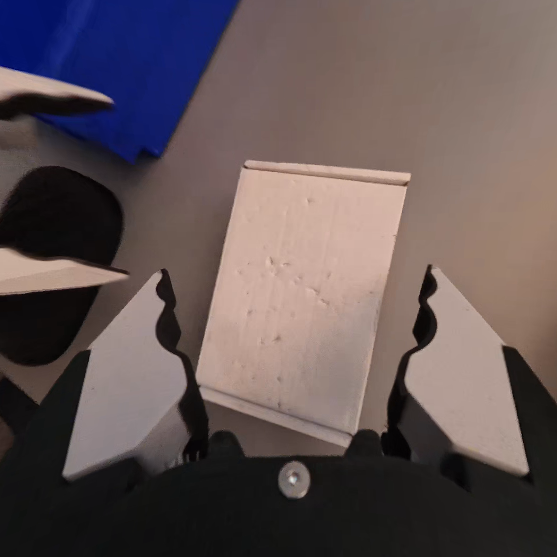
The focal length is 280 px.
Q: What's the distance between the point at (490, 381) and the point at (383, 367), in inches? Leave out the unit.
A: 5.5
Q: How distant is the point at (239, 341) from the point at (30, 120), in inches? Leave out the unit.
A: 7.1
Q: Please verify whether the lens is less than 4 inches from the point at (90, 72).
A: No
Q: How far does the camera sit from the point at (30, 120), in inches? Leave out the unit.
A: 7.0
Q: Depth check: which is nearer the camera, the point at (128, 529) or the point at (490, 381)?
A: point at (128, 529)
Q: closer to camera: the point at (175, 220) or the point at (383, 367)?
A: point at (383, 367)
